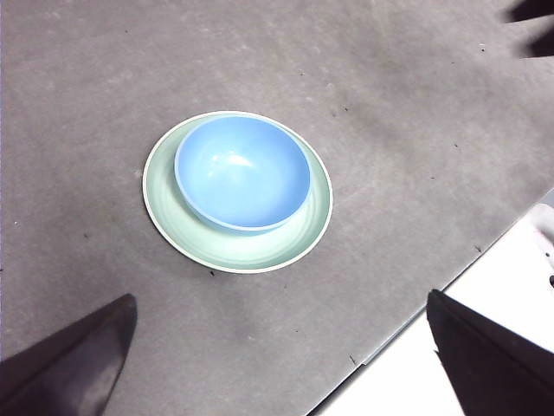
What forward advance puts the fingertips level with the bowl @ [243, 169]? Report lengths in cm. 32.6 cm
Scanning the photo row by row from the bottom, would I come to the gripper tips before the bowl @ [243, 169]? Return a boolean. true
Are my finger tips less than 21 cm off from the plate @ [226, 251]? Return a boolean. false
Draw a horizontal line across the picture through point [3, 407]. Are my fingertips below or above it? above
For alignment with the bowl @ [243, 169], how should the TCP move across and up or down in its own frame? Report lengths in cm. left: 4.6 cm and down: 4.3 cm
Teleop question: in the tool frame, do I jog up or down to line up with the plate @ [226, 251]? down
